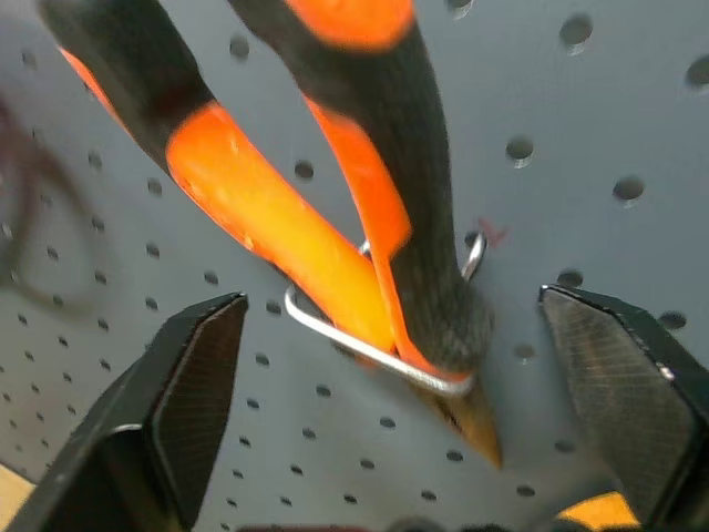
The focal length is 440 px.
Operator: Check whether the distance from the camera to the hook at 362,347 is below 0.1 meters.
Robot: Yes.
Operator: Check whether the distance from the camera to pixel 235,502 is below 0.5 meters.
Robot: Yes.
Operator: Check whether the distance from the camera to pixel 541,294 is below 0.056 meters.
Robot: No.
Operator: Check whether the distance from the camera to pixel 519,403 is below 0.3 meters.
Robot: Yes.
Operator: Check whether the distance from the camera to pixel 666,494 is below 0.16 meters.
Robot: Yes.
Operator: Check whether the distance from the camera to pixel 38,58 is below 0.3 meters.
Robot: Yes.
